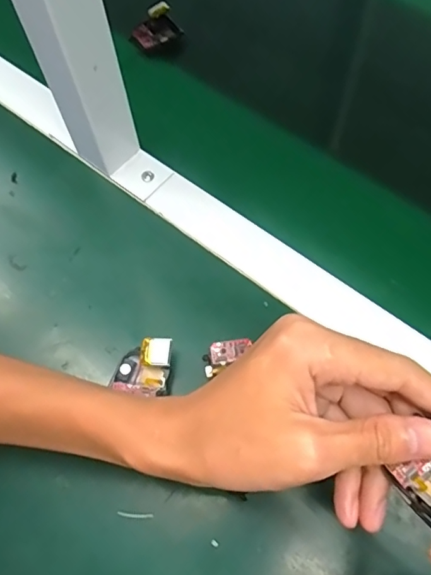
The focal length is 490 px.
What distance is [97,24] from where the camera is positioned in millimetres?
317

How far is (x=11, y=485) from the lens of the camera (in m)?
0.320

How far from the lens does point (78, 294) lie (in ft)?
1.228

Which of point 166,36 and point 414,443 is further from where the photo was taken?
point 166,36

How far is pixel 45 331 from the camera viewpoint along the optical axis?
1.184 feet

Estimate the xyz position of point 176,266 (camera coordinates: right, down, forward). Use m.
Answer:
(-0.031, -0.016, 0.384)

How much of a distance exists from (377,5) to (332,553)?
659 millimetres

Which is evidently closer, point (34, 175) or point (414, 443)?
point (414, 443)

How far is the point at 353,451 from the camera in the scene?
8.29 inches

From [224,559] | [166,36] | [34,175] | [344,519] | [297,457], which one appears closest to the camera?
[297,457]

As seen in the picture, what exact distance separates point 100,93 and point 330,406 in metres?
0.267

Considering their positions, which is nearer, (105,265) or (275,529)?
(275,529)

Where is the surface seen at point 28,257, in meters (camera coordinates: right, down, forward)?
(-0.150, -0.024, 0.390)

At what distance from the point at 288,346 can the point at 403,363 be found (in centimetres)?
5.1

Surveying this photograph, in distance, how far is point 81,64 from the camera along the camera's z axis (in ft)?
1.073

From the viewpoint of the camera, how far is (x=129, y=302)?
1.216 ft

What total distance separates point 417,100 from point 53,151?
65.1cm

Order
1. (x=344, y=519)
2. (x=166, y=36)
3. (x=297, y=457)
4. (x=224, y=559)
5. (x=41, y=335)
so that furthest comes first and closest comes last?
(x=166, y=36) > (x=41, y=335) > (x=224, y=559) > (x=344, y=519) > (x=297, y=457)

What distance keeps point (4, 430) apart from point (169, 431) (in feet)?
0.336

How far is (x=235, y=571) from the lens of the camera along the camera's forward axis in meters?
0.295

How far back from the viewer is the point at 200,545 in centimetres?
30.1

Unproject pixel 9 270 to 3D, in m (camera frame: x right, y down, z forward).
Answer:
(-0.163, -0.013, 0.385)

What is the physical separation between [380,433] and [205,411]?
79 millimetres
